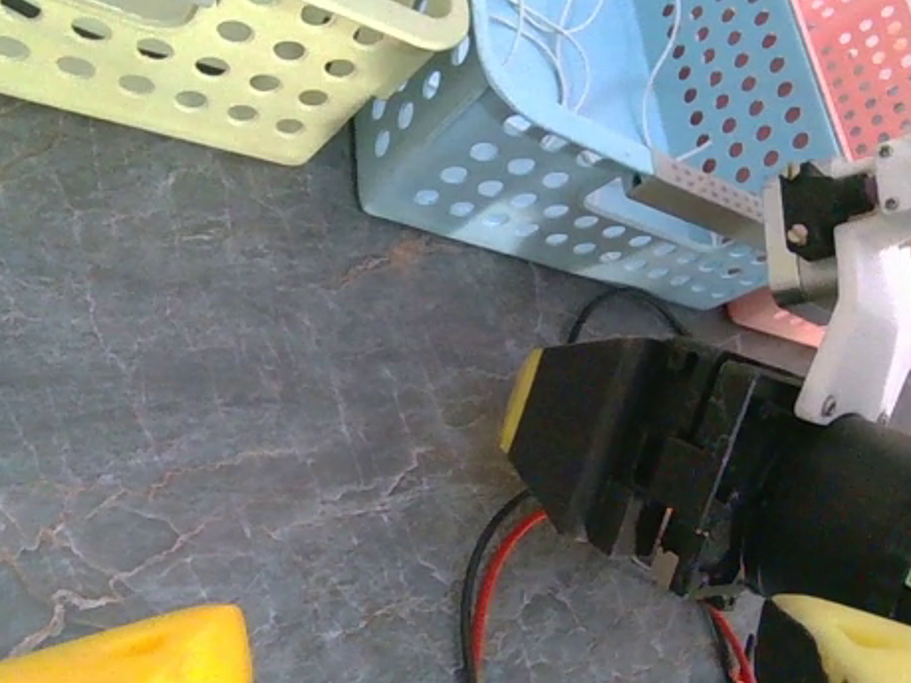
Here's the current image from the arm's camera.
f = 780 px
Give the sideways direction in the photo in which the yellow basket near column 259, row 76 must be moved to align with the gripper. Return JSON.
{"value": "right"}
robot gripper, avoid the blue basket near column 475, row 155: which vertical image direction? Return JSON.
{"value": "down"}
The yellow basket near column 259, row 76 is the destination. Which way should the blue basket near column 475, row 155 be pushed: left or right? Return JSON.
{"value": "left"}
